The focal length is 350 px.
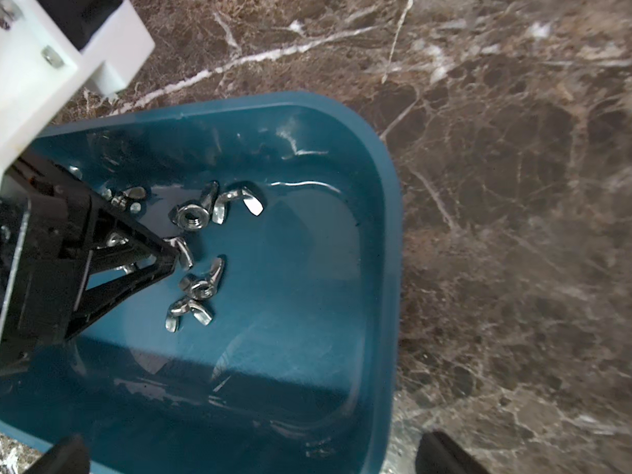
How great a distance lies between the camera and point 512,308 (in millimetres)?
180

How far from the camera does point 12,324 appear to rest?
9.9 centimetres

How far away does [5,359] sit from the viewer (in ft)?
0.327

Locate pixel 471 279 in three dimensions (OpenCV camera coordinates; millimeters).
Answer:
(72, 20, 185)

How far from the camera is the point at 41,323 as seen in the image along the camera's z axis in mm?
108

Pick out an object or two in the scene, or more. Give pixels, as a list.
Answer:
- wing nut (184, 255)
- storage box (384, 324)

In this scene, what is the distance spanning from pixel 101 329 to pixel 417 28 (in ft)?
0.875

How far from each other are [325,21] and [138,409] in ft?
0.831

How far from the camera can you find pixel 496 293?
183 mm

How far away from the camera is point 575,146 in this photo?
0.186 m

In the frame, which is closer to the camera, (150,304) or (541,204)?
(541,204)

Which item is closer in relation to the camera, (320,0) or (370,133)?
(370,133)

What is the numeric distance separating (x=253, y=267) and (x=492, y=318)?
12.3cm

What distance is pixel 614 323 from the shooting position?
173mm

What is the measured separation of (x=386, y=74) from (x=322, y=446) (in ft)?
0.627

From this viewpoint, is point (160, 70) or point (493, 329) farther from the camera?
point (160, 70)

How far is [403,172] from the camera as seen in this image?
0.200 metres

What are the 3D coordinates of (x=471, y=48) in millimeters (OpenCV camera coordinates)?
(75, -89, 202)
